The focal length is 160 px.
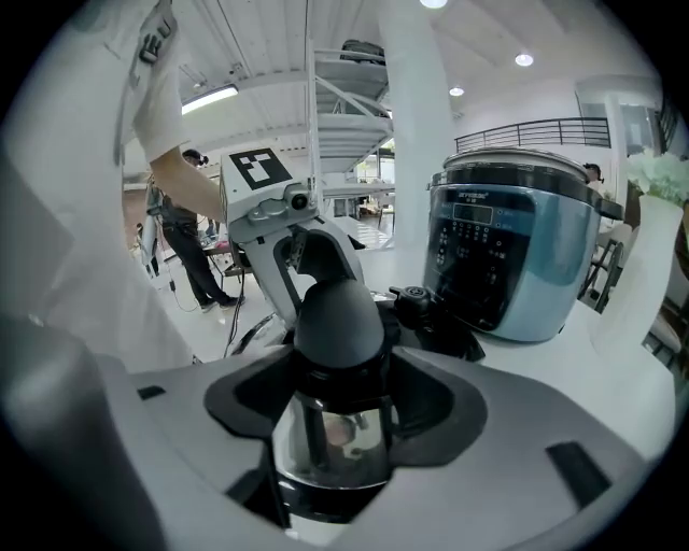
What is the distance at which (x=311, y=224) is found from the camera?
7.08 inches

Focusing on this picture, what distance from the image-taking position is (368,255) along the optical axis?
508 millimetres

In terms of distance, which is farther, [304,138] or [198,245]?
[304,138]

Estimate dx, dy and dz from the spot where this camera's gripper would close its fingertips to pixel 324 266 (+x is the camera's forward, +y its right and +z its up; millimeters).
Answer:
(100, -17, 58)

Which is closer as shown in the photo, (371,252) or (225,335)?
(371,252)

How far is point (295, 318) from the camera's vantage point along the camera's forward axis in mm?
127

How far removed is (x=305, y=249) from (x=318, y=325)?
0.125 m

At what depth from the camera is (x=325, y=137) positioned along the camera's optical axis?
102.6 cm

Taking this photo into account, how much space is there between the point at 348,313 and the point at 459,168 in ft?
0.602

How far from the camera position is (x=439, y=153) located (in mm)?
630

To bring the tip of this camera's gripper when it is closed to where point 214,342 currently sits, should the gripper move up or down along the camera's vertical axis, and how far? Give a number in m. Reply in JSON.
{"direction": "down", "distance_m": 0.585}

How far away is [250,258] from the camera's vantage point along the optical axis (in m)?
0.137

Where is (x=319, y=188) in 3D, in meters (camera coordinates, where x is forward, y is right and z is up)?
(0.827, -0.131, 0.443)

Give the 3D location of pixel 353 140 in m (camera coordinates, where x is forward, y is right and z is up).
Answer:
(1.128, 0.086, 1.066)

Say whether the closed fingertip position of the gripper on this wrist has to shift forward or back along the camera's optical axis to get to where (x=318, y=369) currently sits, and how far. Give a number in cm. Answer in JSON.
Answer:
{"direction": "back", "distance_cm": 2.7}

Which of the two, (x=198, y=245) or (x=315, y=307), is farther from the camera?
(x=198, y=245)

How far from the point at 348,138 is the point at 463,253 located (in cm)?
138.8

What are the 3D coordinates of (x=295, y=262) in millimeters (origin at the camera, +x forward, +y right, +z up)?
(215, -65, 11)

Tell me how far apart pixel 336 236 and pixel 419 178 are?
2.432ft

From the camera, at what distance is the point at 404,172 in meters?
0.745

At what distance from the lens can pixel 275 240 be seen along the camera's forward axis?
0.498 ft

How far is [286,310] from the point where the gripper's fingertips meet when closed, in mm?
49

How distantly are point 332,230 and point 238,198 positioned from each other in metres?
0.102

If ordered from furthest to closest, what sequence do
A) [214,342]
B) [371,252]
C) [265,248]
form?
[214,342], [371,252], [265,248]

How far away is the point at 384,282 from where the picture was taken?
1.093 feet

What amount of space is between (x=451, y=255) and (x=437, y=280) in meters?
0.038

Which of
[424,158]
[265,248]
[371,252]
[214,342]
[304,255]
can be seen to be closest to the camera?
[265,248]
